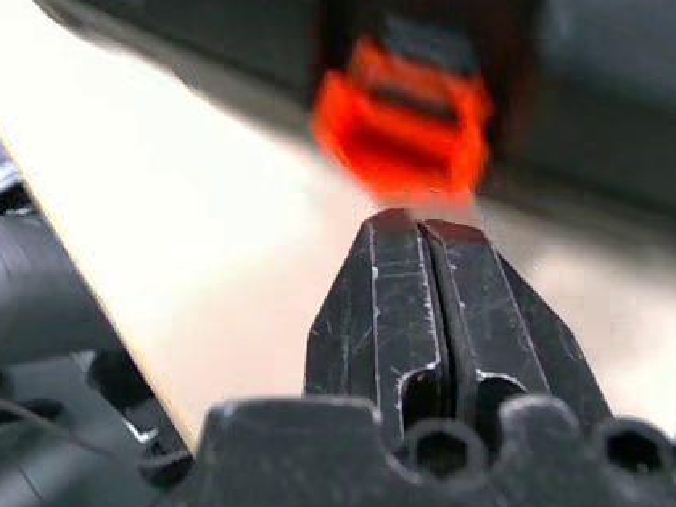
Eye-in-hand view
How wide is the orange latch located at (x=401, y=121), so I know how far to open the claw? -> 32 mm, roughly.
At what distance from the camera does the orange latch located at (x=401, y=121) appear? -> Approximately 113 mm.
